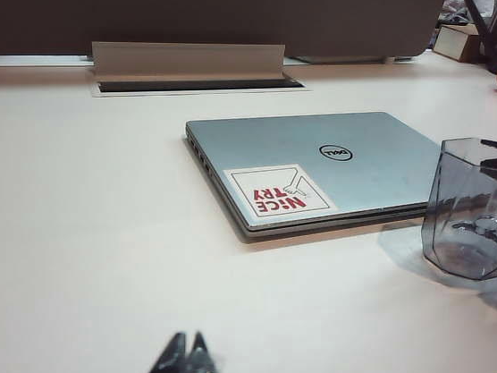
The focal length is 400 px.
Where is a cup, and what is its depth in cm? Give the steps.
Location: (464, 240)
Edge pixels: (463, 139), (463, 276)
Size in the image = 276 - 139 = 137 px
Real size: about 11.7 cm
Depth = focal length * real size / size in the image = 400 * 11.7 / 137 = 34.2 cm
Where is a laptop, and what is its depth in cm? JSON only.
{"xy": [295, 173], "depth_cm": 44.3}
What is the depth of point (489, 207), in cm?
31.8
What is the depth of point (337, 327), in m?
0.298
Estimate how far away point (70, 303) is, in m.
0.293
